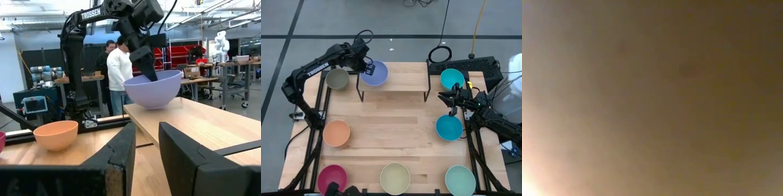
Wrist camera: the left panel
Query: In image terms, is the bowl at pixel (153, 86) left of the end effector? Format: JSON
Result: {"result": false}
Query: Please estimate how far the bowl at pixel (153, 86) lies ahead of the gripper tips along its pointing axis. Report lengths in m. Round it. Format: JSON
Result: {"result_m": 0.27}
